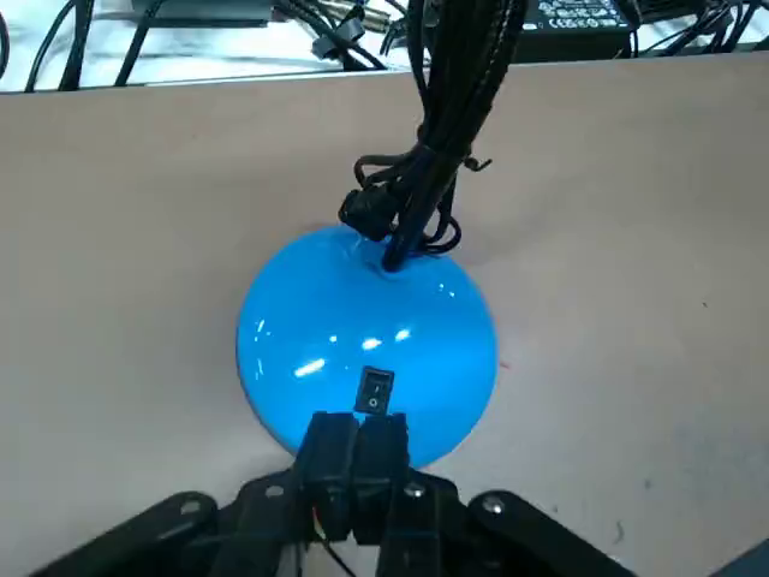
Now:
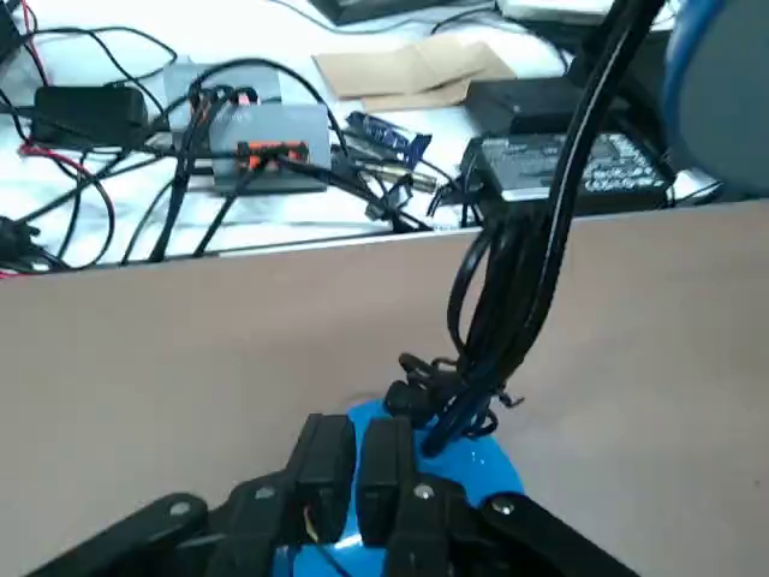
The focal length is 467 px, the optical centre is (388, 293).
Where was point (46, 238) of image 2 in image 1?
out of view
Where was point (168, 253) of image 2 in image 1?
[84, 83]
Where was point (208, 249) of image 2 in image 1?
[132, 80]
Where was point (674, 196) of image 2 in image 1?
[637, 46]
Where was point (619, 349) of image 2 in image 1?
[579, 187]
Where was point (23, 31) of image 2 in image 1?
out of view
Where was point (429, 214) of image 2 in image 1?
[383, 53]
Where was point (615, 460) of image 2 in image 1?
[575, 287]
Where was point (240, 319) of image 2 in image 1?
[177, 151]
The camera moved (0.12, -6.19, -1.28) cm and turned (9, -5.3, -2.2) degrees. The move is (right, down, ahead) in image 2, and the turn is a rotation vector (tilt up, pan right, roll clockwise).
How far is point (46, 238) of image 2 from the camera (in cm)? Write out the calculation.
In image 1: out of view, so can't triangulate
Depth by eye ≈ 32.5 cm
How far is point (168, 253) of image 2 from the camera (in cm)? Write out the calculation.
In image 1: (84, 83)
Lens distortion: small
With the camera's turn undone = (84, 83) rotated by (-9, 5.3, 2.2) degrees = (162, 165)
Parallax in y = 165 - 253 = -88 px
Pixels from centre = 165 - 293 = -128 px
Depth = (focal length · move down - pixels from centre · move ahead) / parallax = (467 · (-6.19) - (-128) · (-1.28)) / (-88) = (-2890.73 - 163.84) / (-88) = -3054.57 / (-88) = 34.7 cm
